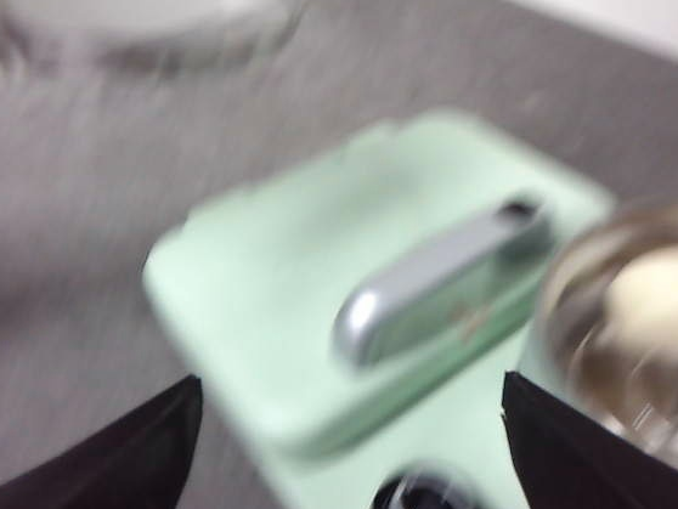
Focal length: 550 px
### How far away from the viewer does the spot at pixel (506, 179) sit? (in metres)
Approx. 0.350 meters.

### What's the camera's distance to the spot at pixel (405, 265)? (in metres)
Approx. 0.252 meters.

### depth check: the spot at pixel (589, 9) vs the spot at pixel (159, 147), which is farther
The spot at pixel (589, 9).

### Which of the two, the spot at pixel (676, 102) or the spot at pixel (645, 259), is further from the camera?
The spot at pixel (676, 102).

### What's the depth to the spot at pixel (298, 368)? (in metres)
Approx. 0.261 meters.

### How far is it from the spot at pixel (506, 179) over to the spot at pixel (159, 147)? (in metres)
Approx. 0.350 meters.

